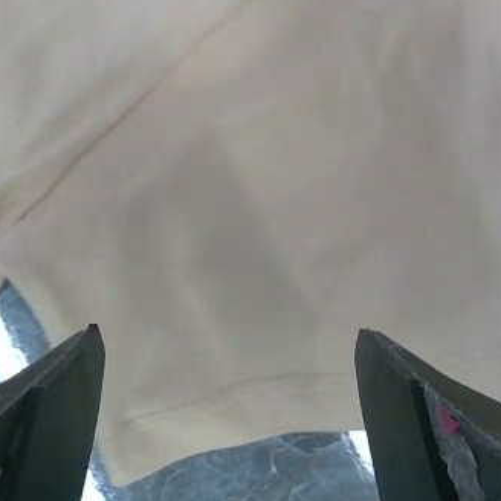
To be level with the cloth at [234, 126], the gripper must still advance 0.084 metres.
